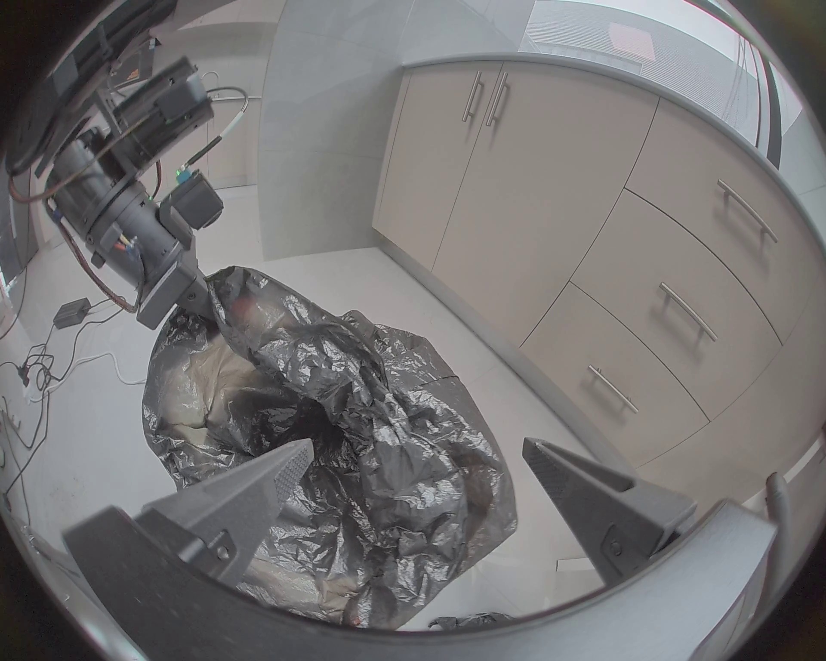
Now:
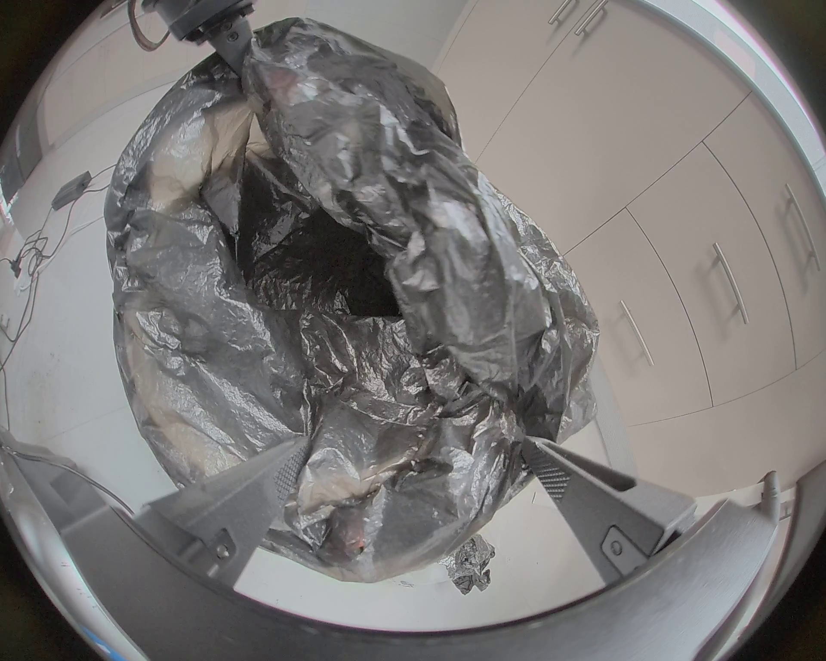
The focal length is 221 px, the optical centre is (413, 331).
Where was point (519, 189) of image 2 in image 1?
[474, 287]
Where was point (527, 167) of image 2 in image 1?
[476, 266]
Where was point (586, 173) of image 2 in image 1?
[527, 259]
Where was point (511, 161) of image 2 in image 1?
[461, 262]
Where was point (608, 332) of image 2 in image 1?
[587, 394]
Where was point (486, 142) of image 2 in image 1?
[436, 249]
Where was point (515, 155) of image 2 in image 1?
[463, 257]
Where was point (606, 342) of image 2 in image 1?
[589, 403]
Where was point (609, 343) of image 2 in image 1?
[590, 403]
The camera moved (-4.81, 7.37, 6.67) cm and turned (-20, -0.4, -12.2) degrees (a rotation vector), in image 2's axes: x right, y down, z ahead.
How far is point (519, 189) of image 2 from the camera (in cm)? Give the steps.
Match in image 1: (474, 287)
Lens distortion: too large to triangulate
Depth ~ 47.8 cm
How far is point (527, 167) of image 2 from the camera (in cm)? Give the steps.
Match in image 1: (476, 266)
Lens distortion: too large to triangulate
Depth ~ 43.4 cm
